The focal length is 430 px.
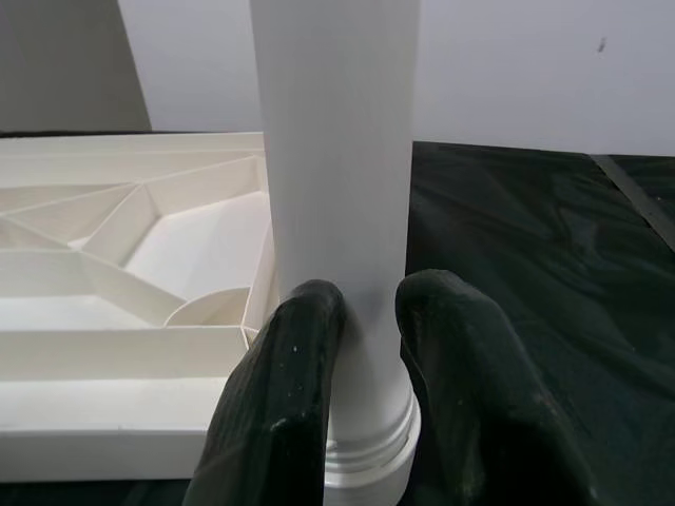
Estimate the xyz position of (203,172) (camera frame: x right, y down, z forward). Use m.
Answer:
(-0.098, -0.055, 0.311)

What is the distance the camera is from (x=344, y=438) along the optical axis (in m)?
0.112

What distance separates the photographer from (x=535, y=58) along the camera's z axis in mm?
415

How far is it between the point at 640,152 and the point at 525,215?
221mm

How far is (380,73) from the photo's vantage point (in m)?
0.084

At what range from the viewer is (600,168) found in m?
0.402

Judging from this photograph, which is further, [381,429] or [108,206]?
[108,206]

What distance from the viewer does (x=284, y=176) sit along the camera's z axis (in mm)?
96

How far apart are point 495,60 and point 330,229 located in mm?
408

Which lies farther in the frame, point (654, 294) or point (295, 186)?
point (654, 294)

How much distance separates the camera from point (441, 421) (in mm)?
71

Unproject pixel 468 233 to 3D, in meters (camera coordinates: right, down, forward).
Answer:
(0.088, -0.009, 0.288)

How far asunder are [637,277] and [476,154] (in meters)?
0.200

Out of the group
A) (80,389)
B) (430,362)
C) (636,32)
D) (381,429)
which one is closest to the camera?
(430,362)

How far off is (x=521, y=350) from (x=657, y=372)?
0.574 ft

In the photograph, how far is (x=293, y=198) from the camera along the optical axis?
97 mm

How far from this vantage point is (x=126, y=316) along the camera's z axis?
22.5 cm
